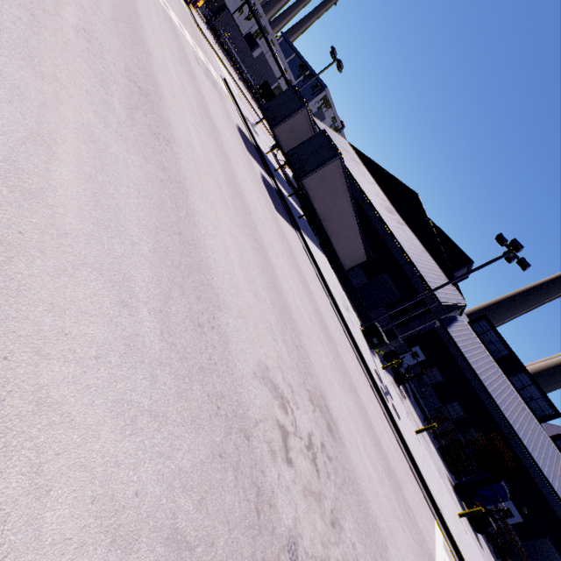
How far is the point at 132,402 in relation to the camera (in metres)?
2.79

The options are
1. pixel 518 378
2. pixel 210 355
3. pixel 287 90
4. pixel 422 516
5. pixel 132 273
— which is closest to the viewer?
pixel 132 273

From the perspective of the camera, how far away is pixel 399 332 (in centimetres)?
2611

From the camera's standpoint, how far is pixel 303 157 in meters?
17.2

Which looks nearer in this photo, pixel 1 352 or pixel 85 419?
pixel 1 352

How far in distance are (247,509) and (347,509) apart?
10.3 ft

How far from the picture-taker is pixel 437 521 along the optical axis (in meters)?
10.7

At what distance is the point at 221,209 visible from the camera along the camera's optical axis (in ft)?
26.0

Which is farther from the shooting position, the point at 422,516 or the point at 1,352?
the point at 422,516

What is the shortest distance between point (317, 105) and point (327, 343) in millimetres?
76530

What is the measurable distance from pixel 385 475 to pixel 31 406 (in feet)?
30.7

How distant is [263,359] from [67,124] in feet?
16.3

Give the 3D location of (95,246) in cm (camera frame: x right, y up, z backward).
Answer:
(-224, 41, -338)

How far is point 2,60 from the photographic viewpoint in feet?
11.9

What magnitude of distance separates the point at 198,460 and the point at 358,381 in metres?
9.53

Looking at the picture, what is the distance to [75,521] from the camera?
1988 mm

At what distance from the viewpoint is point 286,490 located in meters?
4.12

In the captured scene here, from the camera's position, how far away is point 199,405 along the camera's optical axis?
352 cm

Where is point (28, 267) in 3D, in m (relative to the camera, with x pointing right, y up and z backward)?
(-2.33, 0.12, -2.59)

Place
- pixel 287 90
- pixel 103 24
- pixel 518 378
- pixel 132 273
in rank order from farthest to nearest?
pixel 518 378 > pixel 287 90 > pixel 103 24 > pixel 132 273

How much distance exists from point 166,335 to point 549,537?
3577 centimetres

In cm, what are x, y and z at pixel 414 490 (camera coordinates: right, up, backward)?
(492, -772, -1032)

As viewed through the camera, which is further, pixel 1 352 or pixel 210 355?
pixel 210 355
